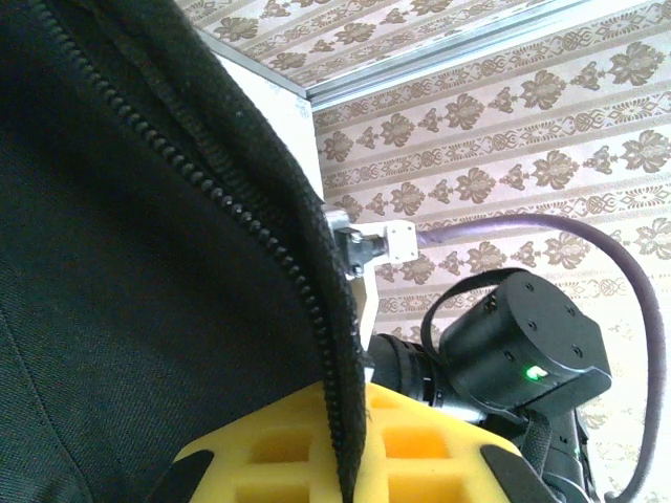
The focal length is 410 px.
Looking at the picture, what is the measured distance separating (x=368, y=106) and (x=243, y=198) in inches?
33.17

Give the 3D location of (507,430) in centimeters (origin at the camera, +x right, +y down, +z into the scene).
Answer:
(9.7, 10.3, 23.4)

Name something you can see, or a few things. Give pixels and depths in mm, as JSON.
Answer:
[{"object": "zip", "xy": [316, 308], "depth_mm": 62}]

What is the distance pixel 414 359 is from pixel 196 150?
20.6 centimetres

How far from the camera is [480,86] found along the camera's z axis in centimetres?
74.7

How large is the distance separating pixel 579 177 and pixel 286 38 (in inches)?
21.27

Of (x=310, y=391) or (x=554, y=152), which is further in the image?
(x=554, y=152)

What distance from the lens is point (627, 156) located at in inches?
25.62

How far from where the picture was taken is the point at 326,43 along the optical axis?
0.703 meters

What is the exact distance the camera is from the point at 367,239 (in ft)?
0.681

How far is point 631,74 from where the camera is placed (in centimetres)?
64.3

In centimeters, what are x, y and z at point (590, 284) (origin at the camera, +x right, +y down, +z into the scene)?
(42.6, 5.5, 68.6)

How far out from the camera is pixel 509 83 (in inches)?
28.52

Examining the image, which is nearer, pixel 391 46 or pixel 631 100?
pixel 631 100

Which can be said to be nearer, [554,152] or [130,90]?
[130,90]

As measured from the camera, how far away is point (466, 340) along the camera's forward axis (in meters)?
0.217

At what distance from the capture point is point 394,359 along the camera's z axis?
0.777ft

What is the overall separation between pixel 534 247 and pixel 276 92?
53.9cm
